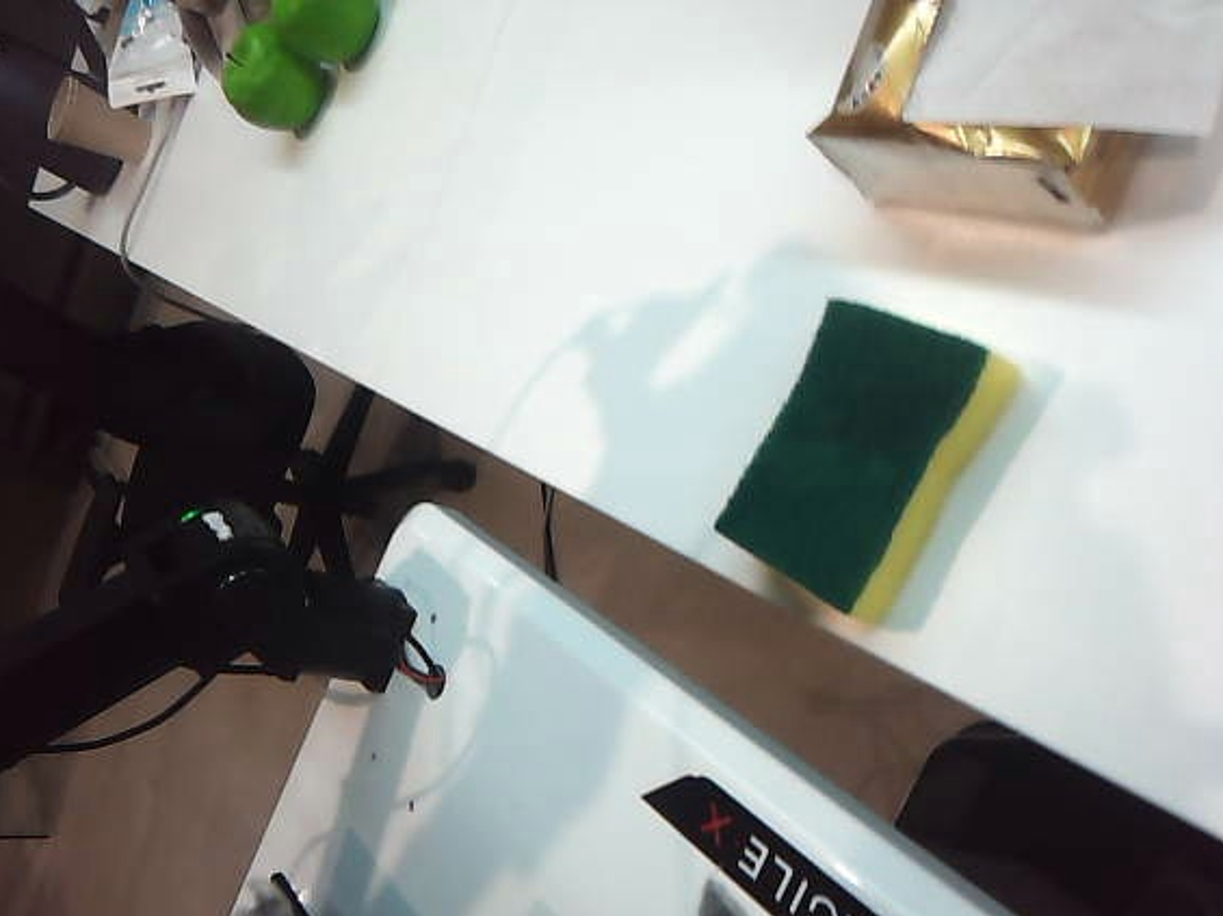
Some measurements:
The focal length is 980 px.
In a top-to-bottom list of what's in the photo, would the sponge be placed after the tissue pack?
Answer: yes
Assuming grippers parked at each side edge of the image and the closer one picks things up, will the left gripper pick up the tissue pack?
Answer: no
